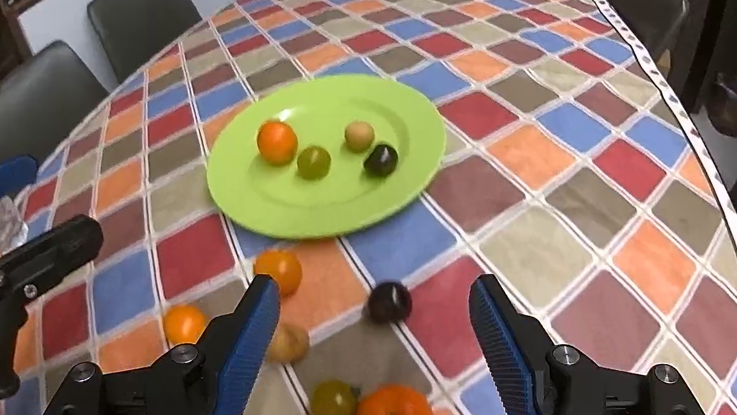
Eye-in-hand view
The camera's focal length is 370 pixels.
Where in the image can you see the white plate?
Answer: I can't see the white plate here.
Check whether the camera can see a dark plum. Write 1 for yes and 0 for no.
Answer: 1
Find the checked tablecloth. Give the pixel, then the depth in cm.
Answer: x=581, y=199, 28cm
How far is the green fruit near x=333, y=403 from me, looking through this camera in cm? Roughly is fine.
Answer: 17cm.
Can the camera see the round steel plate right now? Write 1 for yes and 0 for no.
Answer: 0
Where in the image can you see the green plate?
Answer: x=406, y=120
